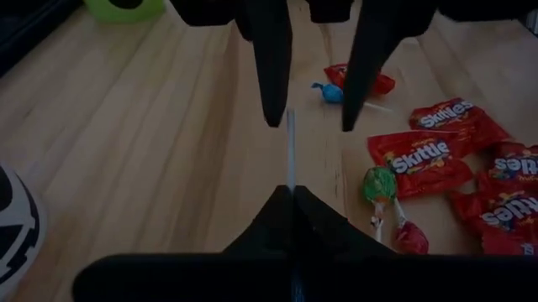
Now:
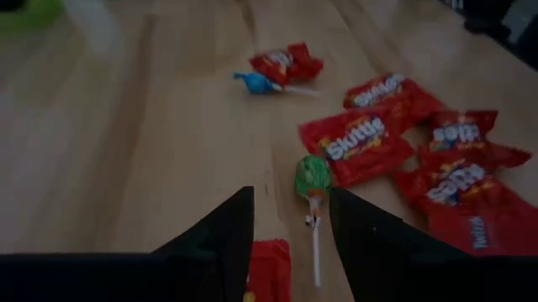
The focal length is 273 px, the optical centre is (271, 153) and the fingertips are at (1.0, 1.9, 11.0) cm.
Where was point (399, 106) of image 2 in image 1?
[464, 131]
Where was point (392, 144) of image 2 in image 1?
[454, 167]
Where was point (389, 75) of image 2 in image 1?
[457, 101]
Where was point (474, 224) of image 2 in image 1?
[525, 249]
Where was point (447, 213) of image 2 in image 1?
[500, 236]
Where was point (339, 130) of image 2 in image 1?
[405, 147]
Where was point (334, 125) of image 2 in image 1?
[401, 142]
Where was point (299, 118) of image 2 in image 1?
[368, 131]
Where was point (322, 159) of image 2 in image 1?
[389, 171]
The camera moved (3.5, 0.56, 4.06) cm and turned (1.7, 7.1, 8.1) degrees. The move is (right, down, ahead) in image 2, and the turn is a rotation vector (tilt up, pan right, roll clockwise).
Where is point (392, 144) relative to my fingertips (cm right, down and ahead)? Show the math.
Match in image 1: (454, 167)
Lens distortion: small, but the shift is too small to rely on once the turn is undone
Depth by eye ≈ 20.8 cm
Right of the camera = (x - centre x) × depth / focal length = (392 - 271) × 20.8 / 273 = 9.2 cm
Down from the camera = (y - centre y) × depth / focal length = (144 - 153) × 20.8 / 273 = -0.7 cm
From the fingertips = (right, down, depth) - fingertips = (9.2, -0.7, 20.8) - (1.0, 1.9, 11.0) = (8.2, -2.6, 9.8) cm
Between the fingers? no
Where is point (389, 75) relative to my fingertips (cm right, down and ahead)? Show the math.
Match in image 1: (457, 101)
Lens distortion: small, but the shift is too small to rely on once the turn is undone
Depth by eye ≈ 27.5 cm
Right of the camera = (x - centre x) × depth / focal length = (389 - 271) × 27.5 / 273 = 11.9 cm
Down from the camera = (y - centre y) × depth / focal length = (75 - 153) × 27.5 / 273 = -7.9 cm
From the fingertips = (right, down, depth) - fingertips = (11.9, -7.9, 27.5) - (1.0, 1.9, 11.0) = (10.9, -9.8, 16.5) cm
Between the fingers? no
